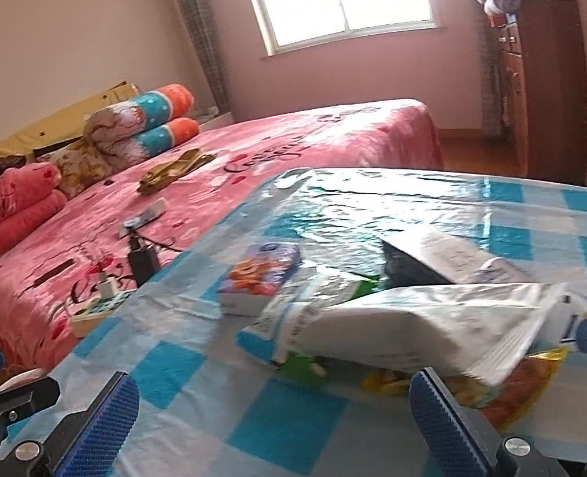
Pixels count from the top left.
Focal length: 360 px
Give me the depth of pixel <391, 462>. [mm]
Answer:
about 153 mm
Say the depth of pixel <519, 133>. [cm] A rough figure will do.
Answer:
about 156 cm
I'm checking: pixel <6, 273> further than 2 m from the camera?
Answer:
no
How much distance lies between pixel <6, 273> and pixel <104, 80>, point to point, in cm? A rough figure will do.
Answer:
about 195 cm
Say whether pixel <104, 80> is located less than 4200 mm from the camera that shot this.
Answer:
yes
